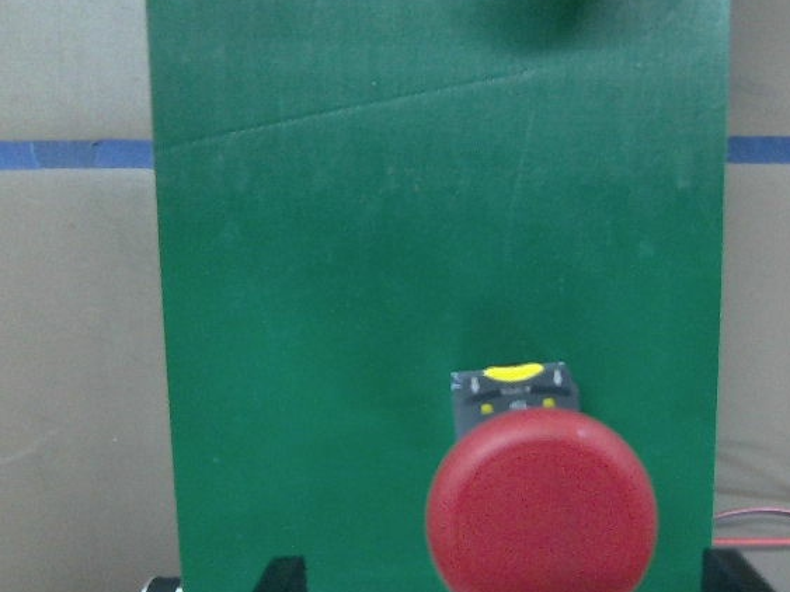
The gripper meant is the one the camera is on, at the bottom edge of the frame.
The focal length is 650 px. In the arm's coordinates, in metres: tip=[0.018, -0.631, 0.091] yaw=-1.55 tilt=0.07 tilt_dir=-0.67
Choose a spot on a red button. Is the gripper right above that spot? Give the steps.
Red button: at (543, 515)
Going straight down, the gripper lands at: (499, 567)
Gap right in the image ≈ 0.009 m
Gap up in the image ≈ 0.015 m
Image right, in the arm's axes = (cos(yaw), sin(yaw)) = (cos(-1.55), sin(-1.55)) = (0.021, -1.000)
Image up, in the arm's axes = (-sin(yaw), cos(yaw)) = (1.000, 0.021)
Move = gap right × image right + gap up × image up = 0.009 × (0.021, -1.000) + 0.015 × (1.000, 0.021) = (0.015, -0.009) m
Target = tip + move = (0.018, -0.631) + (0.015, -0.009) = (0.033, -0.640) m
Distance to move = √(0.015² + (-0.009)²) = 0.017 m
Lined up (within 0.02 m)? 0.017 < 0.02, so yes
